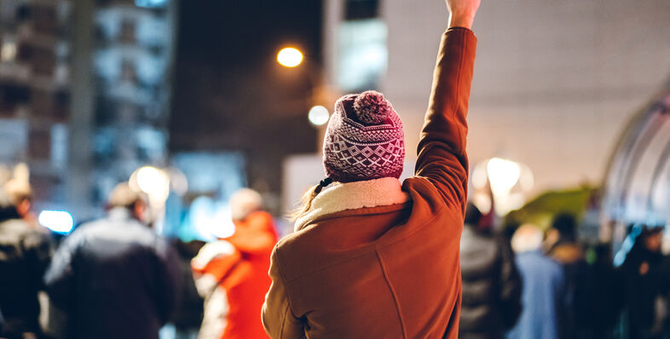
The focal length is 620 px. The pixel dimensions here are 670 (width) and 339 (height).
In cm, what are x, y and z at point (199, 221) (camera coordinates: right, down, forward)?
(-803, 304, 3662)

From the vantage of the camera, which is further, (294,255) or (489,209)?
(489,209)

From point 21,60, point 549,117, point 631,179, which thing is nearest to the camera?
point 631,179

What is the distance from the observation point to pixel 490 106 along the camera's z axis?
1588 cm

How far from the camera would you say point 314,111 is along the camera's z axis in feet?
61.9

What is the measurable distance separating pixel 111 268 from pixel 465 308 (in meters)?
2.62

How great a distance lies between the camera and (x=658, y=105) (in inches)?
330

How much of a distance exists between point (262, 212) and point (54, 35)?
53.0 meters

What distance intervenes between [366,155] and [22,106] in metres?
53.3

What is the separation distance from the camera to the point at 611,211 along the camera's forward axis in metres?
9.52

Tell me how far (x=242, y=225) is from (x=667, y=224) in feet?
20.9

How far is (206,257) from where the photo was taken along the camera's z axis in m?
4.57

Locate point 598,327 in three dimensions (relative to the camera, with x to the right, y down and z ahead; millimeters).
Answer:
(3080, 1846, 7242)

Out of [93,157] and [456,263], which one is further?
[93,157]

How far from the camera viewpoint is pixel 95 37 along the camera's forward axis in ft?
185

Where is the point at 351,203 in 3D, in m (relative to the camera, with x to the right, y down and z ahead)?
(0.04, 0.09, 1.61)

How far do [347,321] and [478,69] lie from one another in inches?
566

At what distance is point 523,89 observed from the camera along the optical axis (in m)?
15.4

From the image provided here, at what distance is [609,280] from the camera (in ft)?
22.8

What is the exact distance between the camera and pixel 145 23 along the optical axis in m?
60.5

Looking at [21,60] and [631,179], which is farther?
[21,60]

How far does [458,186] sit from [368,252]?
0.37 meters

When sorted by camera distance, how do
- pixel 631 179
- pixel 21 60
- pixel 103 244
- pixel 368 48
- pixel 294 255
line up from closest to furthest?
pixel 294 255, pixel 103 244, pixel 631 179, pixel 368 48, pixel 21 60
